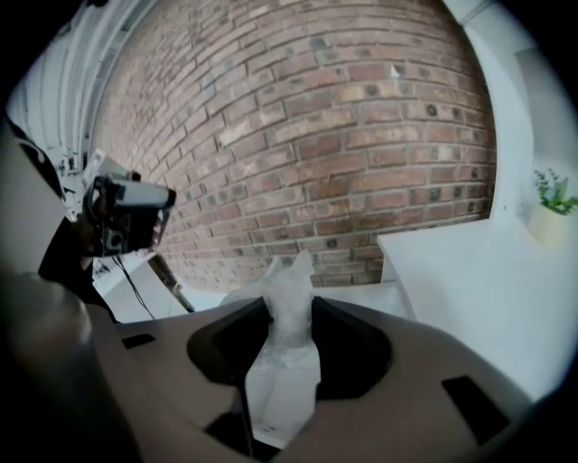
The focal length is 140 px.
Depth of the spot at <403, 253> from the viewer (metres)? Roughly is fine. 0.21 m
the spot at <215, 205> vs the spot at <292, 120>, which is further away the spot at <215, 205>
What's the depth to the spot at <180, 288> (metres)? Roughly is fine. 0.99 m
Distance from camera: which is greater, the spot at <381, 194> or the spot at <380, 264>? the spot at <380, 264>
So how far away from us is the spot at <262, 172> in this picture (metres)? Roughly is fine. 0.39 m
Next, the distance between the spot at <262, 172> and the spot at <215, 205>. Use metres. Roughly is fine. 0.24 m
How far is the spot at <180, 288> from the spot at <381, 194> (metres)? Roughly is fine. 1.54 m
